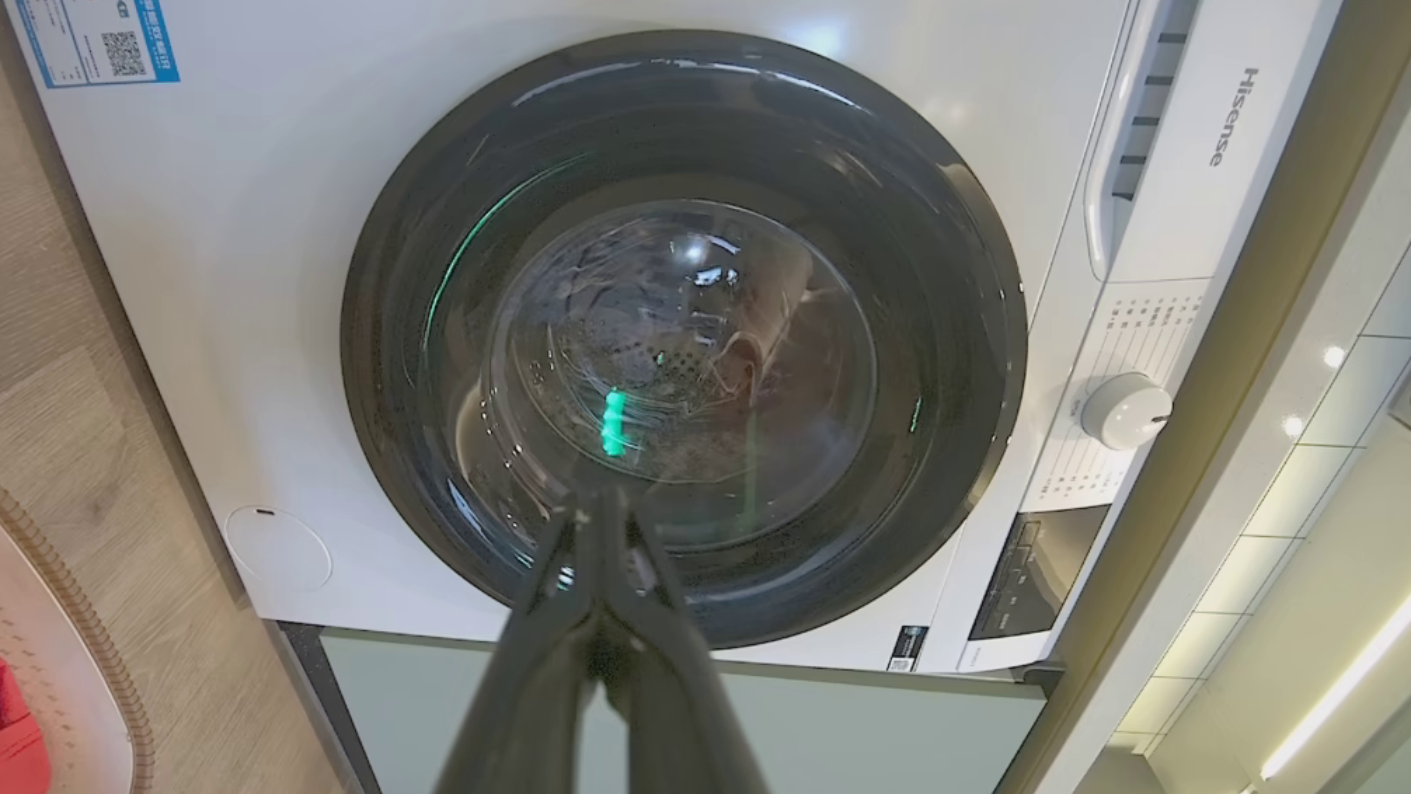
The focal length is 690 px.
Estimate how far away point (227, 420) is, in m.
0.597
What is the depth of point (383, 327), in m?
0.488
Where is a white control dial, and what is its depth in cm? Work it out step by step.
Position in the image: (1128, 407)
Opposite edges: (1102, 442), (1150, 380)
Size in pixels = √((1150 - 1102)² + (442 - 380)²) = 78 px
Actual size ≈ 5.2 cm
Depth = focal length × actual size / size in pixels = 690 × 5.2 / 78 = 46.0 cm
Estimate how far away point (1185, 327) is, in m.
0.447
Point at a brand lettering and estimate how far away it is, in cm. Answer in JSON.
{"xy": [1246, 84], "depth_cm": 37.2}
